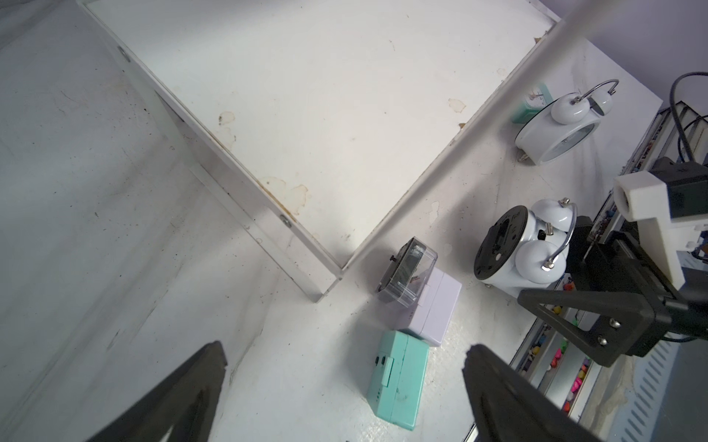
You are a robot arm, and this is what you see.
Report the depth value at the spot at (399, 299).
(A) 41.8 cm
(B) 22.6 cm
B
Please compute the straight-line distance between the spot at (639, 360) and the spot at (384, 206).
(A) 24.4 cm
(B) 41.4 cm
B
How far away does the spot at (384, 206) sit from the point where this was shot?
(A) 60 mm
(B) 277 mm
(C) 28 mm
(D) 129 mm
D
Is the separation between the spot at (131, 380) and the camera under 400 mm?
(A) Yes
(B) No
A
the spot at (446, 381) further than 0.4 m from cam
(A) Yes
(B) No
B
